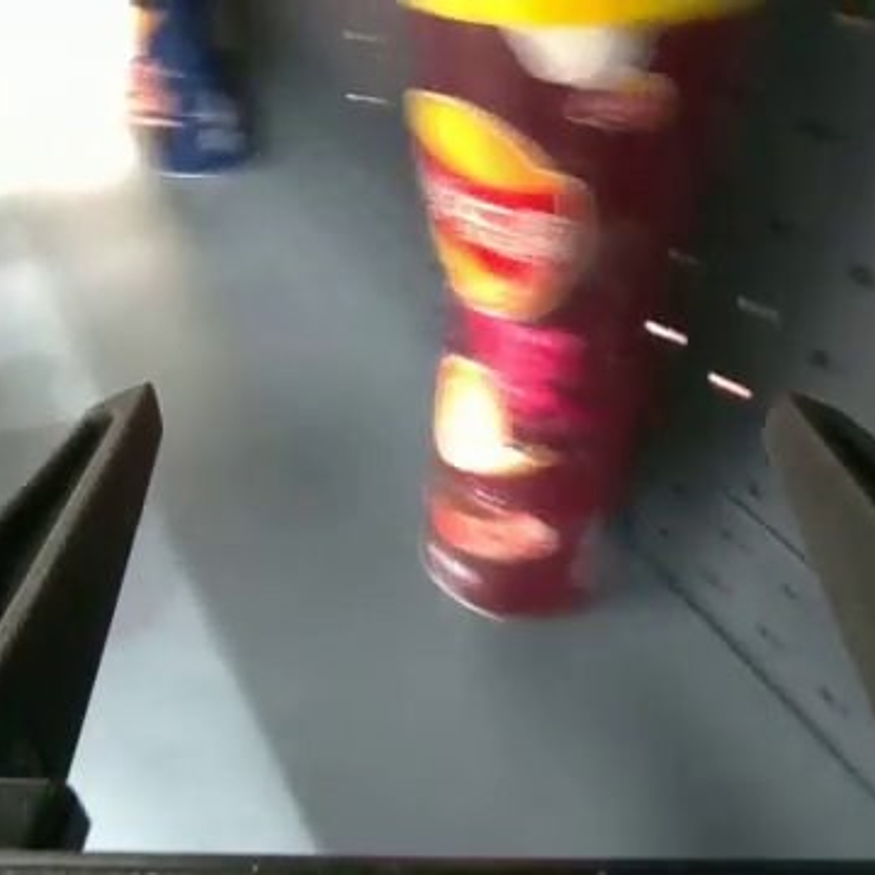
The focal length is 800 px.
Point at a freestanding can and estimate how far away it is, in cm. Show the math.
Position in the image: (185, 113)
Endpoints: (130, 87), (236, 87)
Size in the image = 236 - 130 = 106 px
Actual size: about 6.3 cm
Depth = focal length * actual size / size in the image = 800 * 6.3 / 106 = 47.5 cm
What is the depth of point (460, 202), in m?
0.180
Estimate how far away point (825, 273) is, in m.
0.208
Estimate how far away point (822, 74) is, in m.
0.191
